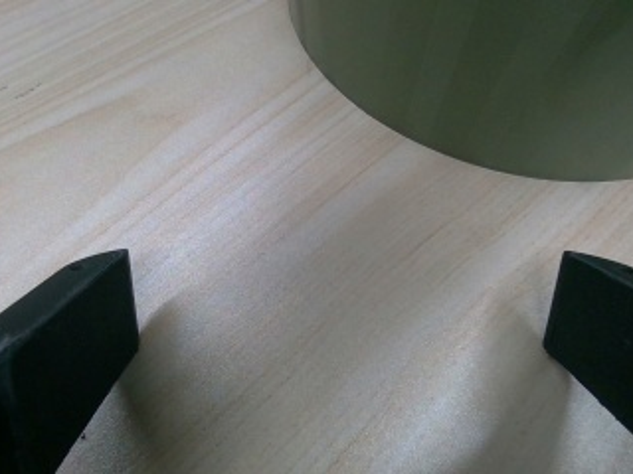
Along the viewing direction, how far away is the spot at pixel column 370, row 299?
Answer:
4.1 inches
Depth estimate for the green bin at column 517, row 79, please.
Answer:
3.8 inches
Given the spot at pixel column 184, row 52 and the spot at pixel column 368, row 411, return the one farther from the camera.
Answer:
the spot at pixel column 184, row 52
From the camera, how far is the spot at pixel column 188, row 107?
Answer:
5.2 inches
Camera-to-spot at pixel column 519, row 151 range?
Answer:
4.5 inches
